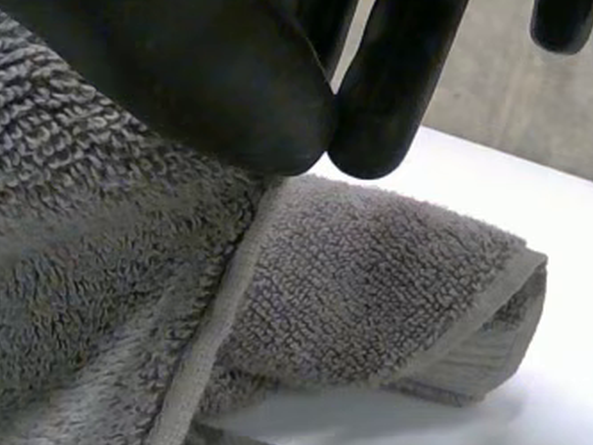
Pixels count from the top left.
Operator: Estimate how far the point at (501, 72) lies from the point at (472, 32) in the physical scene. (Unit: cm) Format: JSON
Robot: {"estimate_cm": 5}
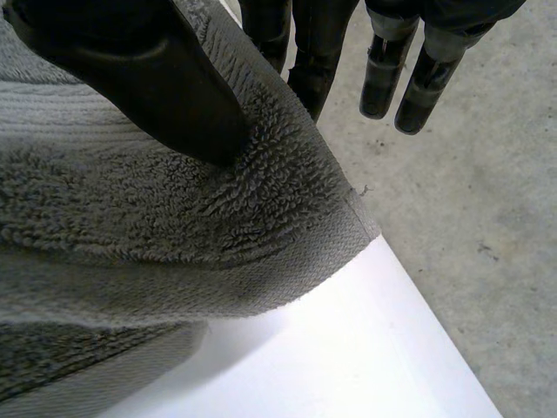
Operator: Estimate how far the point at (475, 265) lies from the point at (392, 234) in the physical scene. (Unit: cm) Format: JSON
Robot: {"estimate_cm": 12}
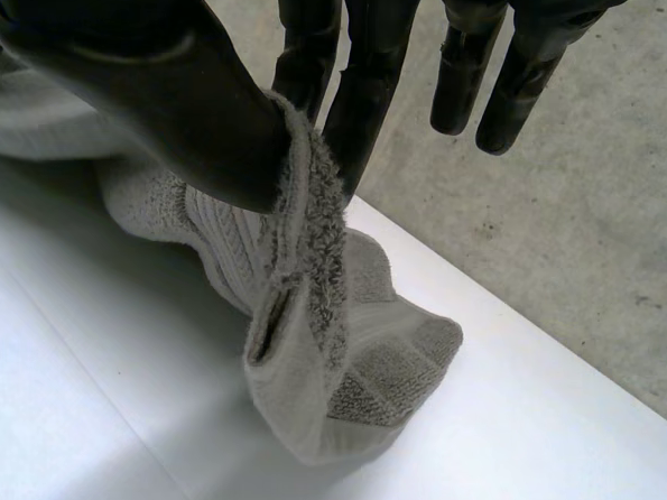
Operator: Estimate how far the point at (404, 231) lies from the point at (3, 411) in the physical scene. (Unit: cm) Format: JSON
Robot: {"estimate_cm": 58}
